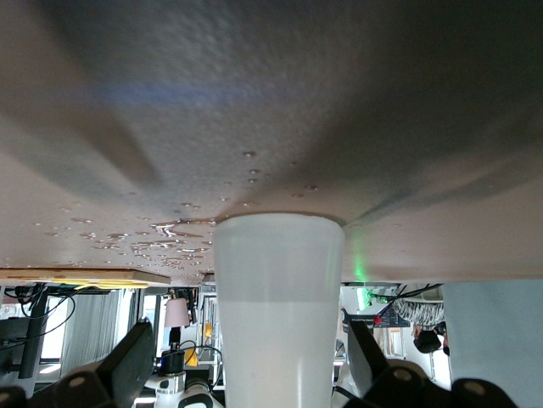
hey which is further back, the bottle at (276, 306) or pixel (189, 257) pixel (189, 257)
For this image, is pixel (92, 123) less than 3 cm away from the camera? Nope
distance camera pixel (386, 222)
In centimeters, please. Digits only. 17.0
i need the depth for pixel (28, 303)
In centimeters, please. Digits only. 106.0
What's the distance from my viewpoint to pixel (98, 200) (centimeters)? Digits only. 13.2
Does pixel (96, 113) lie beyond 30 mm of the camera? Yep
